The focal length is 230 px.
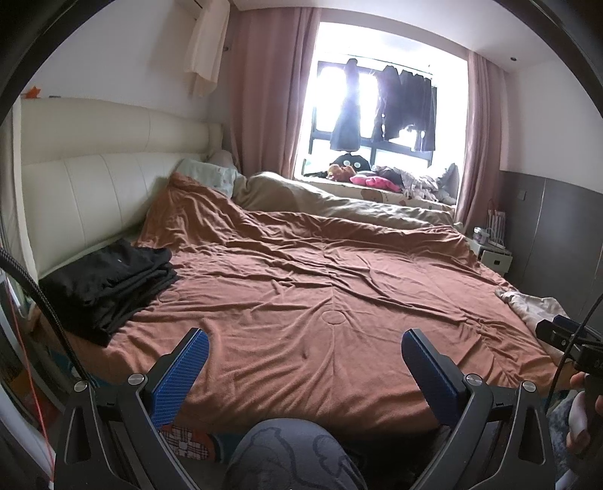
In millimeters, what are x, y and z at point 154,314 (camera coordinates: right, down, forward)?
(-323, 116, 418)

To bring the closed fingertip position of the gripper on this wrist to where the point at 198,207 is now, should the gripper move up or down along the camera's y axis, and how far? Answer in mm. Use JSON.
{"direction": "up", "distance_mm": 274}

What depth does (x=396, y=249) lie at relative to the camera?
1.032m

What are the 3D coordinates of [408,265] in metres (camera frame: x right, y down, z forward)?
(0.428, 0.018, 0.876)

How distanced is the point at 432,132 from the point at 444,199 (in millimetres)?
700

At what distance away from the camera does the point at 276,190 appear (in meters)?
1.291

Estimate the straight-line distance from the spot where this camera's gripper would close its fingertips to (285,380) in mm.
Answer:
247

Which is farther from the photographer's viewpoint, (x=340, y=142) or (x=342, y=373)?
(x=340, y=142)

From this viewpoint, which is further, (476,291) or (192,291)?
(476,291)

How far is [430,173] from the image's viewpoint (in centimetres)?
208.8

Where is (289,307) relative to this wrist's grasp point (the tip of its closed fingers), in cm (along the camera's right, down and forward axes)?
(-3.2, 7.2, 39.7)

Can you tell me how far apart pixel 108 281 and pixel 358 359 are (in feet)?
1.670

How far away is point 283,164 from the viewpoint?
171.2cm

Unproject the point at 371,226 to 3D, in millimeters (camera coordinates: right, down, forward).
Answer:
(332, -168, 1089)

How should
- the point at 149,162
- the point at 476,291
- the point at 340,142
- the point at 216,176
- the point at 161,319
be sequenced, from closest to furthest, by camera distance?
the point at 161,319, the point at 476,291, the point at 149,162, the point at 216,176, the point at 340,142

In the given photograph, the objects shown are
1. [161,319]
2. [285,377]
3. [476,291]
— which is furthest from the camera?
[476,291]

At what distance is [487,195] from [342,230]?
1.597 m

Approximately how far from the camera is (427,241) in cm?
103.0

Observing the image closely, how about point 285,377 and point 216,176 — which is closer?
point 285,377

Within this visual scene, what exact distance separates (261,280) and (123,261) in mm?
385

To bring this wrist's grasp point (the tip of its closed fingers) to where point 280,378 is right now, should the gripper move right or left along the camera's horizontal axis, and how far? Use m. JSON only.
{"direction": "left", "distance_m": 0.035}

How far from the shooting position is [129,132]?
0.744 meters

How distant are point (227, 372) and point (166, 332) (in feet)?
0.539

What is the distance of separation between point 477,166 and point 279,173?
1735 mm

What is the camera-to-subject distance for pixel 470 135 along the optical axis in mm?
1439

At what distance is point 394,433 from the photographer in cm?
25.9

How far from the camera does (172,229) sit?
82.3cm
